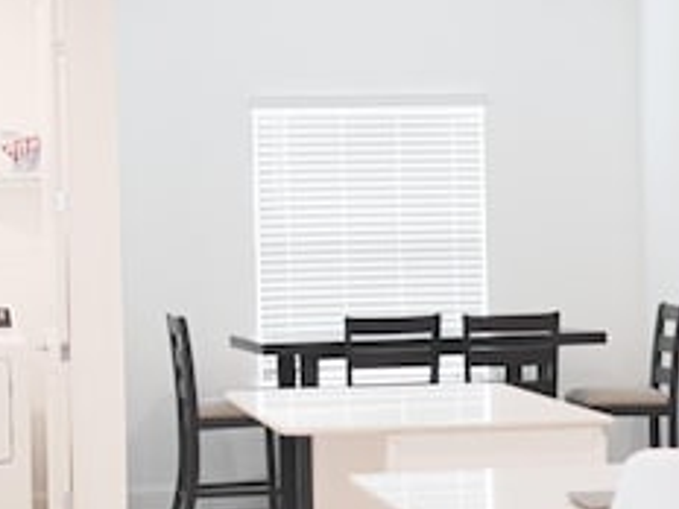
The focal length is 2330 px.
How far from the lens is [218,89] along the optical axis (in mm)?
11265

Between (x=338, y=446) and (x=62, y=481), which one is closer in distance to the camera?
(x=338, y=446)

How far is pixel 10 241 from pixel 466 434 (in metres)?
5.17

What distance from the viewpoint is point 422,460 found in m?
6.48

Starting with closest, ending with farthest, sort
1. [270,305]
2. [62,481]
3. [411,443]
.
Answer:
[411,443] < [62,481] < [270,305]

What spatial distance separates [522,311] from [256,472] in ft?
5.23

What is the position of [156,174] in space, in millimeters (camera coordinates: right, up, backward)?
(-877, 387, -11229)

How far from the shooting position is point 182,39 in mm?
11222

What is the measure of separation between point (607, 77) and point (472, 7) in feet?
2.52

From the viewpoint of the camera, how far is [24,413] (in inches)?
412

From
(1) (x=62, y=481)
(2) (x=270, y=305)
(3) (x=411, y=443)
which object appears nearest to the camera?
(3) (x=411, y=443)

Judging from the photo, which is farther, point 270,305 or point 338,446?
point 270,305

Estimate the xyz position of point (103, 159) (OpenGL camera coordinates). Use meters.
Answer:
(-0.94, 0.38, -9.39)

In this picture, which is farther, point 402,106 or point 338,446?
point 402,106

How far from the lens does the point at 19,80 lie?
443 inches

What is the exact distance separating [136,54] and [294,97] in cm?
79

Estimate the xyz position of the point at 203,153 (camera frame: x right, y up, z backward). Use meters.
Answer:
(-0.66, 0.49, -11.26)

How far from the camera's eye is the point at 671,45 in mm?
11114

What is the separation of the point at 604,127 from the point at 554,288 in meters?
0.85

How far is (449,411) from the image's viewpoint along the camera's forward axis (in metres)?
6.83

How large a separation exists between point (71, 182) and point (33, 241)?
77.5 inches

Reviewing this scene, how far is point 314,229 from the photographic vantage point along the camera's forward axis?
11.4 m

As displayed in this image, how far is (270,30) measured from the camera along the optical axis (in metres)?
11.3
